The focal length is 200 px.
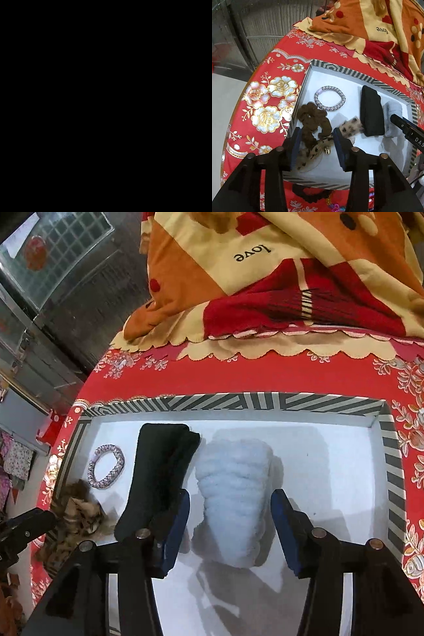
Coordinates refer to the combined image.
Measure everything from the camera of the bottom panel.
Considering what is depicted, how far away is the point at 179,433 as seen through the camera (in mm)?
169

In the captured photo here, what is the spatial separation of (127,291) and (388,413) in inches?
28.72

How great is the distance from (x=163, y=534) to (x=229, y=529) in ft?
0.148

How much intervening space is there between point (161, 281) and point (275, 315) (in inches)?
8.53

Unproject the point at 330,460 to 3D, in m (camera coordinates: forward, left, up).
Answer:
(0.130, -0.088, -0.026)

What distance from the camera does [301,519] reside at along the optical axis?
0.081 meters

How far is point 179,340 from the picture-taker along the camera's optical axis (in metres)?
0.282

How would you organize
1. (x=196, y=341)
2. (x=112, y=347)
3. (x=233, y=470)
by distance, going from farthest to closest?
1. (x=112, y=347)
2. (x=196, y=341)
3. (x=233, y=470)

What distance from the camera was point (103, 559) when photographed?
0.058 meters

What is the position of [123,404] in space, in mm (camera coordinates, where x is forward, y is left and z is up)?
(203, 96, 22)

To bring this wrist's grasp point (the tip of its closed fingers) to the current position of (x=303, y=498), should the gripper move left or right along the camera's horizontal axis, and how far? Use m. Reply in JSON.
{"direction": "right", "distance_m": 0.054}

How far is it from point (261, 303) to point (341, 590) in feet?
0.927

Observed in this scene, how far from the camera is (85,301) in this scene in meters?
0.557

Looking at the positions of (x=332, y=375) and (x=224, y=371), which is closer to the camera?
(x=332, y=375)

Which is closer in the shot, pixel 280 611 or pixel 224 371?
pixel 280 611

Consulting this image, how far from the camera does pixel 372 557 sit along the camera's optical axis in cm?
4.7

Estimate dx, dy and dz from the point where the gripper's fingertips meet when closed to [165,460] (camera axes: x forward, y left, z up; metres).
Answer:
(0.030, 0.048, 0.020)

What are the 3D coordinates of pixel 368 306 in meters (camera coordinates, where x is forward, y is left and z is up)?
(0.174, -0.203, 0.168)

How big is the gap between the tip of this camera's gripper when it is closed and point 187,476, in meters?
0.053

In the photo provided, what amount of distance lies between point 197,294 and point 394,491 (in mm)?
348

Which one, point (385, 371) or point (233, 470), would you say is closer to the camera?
point (233, 470)

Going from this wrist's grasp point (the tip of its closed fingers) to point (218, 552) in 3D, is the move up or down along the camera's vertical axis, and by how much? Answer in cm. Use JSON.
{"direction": "down", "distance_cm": 2.8}

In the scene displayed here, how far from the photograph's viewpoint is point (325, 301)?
0.197 meters

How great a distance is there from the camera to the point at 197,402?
0.168 m

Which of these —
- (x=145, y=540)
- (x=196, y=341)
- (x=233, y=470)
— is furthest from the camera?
(x=196, y=341)

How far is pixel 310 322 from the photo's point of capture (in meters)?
0.209

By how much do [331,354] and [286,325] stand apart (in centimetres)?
7.2
